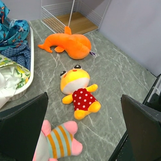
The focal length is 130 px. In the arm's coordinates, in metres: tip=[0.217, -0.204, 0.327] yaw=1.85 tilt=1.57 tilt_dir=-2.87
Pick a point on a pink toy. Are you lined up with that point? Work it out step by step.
Pink toy: at (57, 143)
Where the gripper would land if it went straight down: (57, 146)
Error right in the image ≈ 0.001 m
Error up in the image ≈ 0.009 m
Image right, in the arm's axes = (cos(yaw), sin(yaw)) = (cos(1.85), sin(1.85)) = (-0.276, 0.961)
Image up, in the arm's axes = (-sin(yaw), cos(yaw)) = (-0.961, -0.276)
Move = error right × image right + error up × image up = 0.001 × (-0.276, 0.961) + 0.009 × (-0.961, -0.276) = (-0.009, -0.002) m
Goal = tip + move = (0.217, -0.204) + (-0.009, -0.002) = (0.208, -0.206) m
Distance to move = √((-0.009)² + (-0.002)²) = 0.009 m
Lined up (within 0.02 m)? 0.009 < 0.02, so yes
